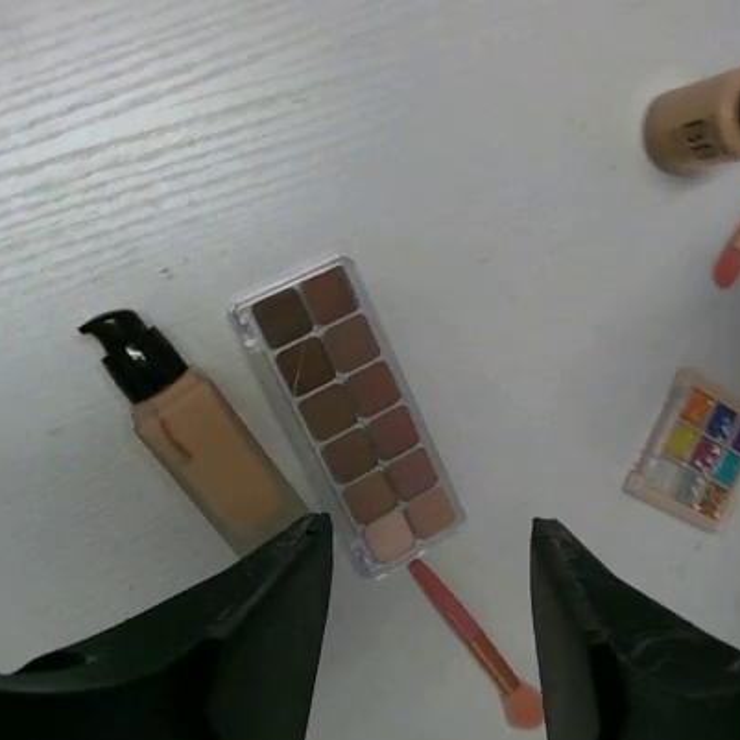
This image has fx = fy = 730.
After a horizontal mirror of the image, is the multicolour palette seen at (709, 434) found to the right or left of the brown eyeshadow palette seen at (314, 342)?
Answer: Left.
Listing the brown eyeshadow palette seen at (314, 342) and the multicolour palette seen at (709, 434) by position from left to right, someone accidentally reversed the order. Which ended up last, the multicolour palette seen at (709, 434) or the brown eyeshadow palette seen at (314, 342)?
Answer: The brown eyeshadow palette.
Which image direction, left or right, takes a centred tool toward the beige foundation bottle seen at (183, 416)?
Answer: Left.
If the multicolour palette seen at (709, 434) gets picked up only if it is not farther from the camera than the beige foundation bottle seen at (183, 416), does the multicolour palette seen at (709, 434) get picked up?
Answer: No.
